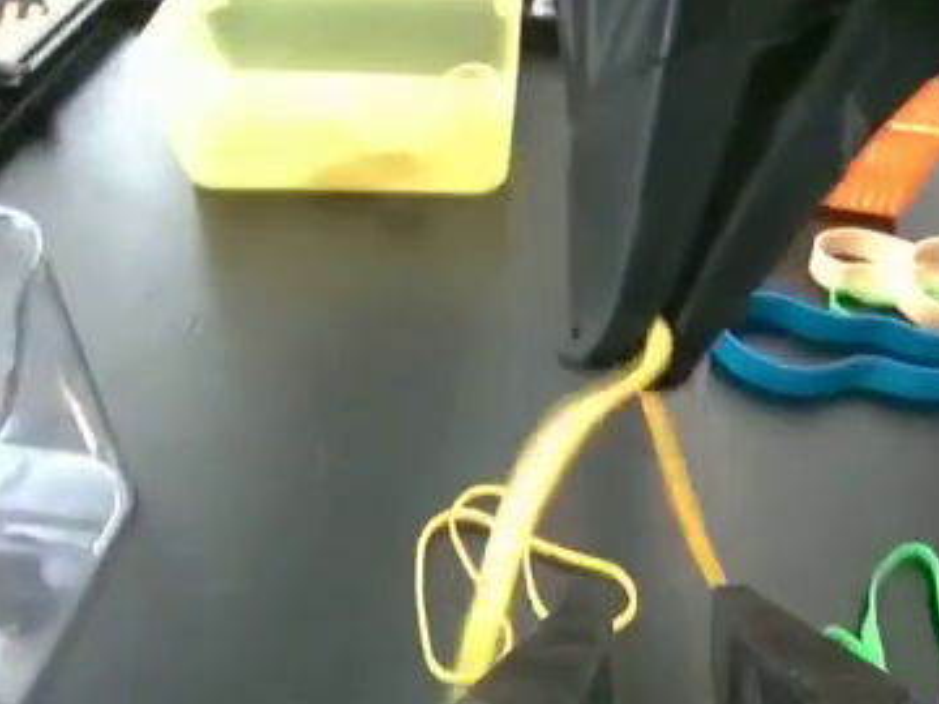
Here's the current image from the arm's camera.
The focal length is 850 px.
Estimate how far the orange basket at (882, 181) sits to the left or right of the gripper tips.
A. left: 142 millimeters
B. right: 142 millimeters
=> B
Let me know the depth of the orange basket at (882, 181).
A. 435 millimeters
B. 878 millimeters
=> A
